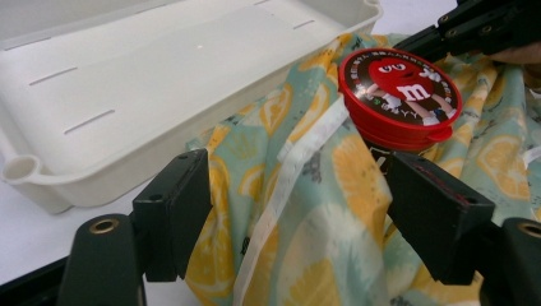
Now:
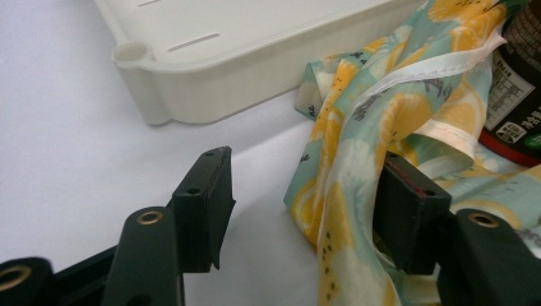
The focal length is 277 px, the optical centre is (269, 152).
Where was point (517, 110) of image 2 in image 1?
hidden
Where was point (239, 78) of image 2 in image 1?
[126, 168]
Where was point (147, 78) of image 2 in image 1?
[40, 187]
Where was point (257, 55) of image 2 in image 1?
[138, 150]
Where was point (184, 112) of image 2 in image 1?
[82, 201]
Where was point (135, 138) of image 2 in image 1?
[39, 228]
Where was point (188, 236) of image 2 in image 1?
on the gripper
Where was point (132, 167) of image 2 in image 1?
[37, 258]
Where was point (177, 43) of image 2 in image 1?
[73, 124]
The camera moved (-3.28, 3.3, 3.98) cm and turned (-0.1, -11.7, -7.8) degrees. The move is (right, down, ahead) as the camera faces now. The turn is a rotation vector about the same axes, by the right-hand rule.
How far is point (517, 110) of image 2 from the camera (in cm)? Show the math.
In image 1: hidden, so can't triangulate
Depth ~ 11.1 cm
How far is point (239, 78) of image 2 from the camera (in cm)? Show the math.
In image 1: (126, 168)
Lens distortion: small
With the camera's turn undone = (126, 168) rotated by (0.1, 11.7, 7.8) degrees = (191, 152)
Disparity in y = 152 - 78 = 74 px
Pixels from centre = 152 - 152 = 0 px
Depth = (focal length * move down - pixels from centre * move ahead) / disparity = (277 * 3.3 - 0 * 3.98) / 74 = (914.1 - 0) / 74 = 914.1 / 74 = 12.4 cm
